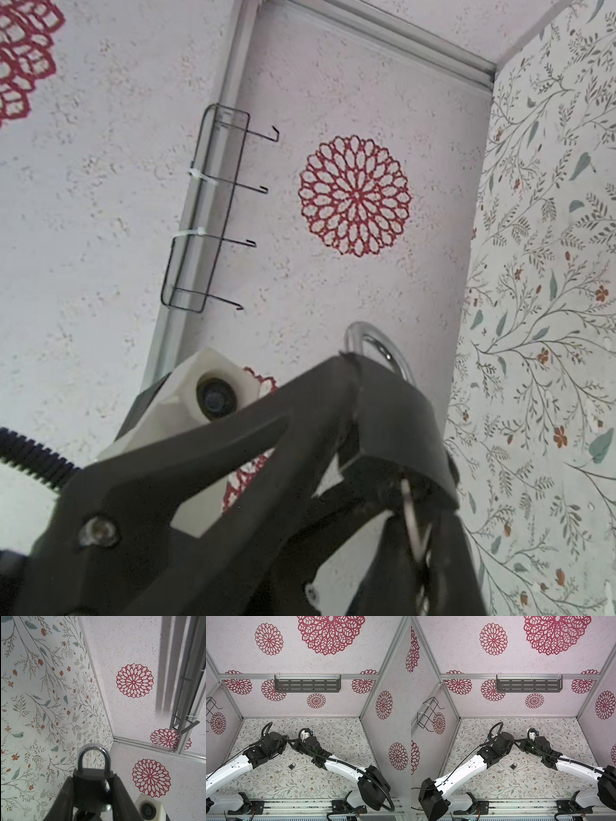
Q: Report the depth value at the surface at (592, 378). (in cm) Use a full sentence.
A: Along the camera's viewing axis, the surface at (592, 378) is 34.9 centimetres out.
Q: Ranking the surface at (494, 337) and the surface at (459, 64) by distance from the camera, which comes out farther? Use a full sentence.
A: From the camera's viewpoint, the farther of the surface at (494, 337) and the surface at (459, 64) is the surface at (459, 64).
Q: Kindly provide the distance between the surface at (494, 337) and the surface at (592, 378). (in cm) Use a full sentence.
A: The vector from the surface at (494, 337) to the surface at (592, 378) has a length of 17.1 centimetres.
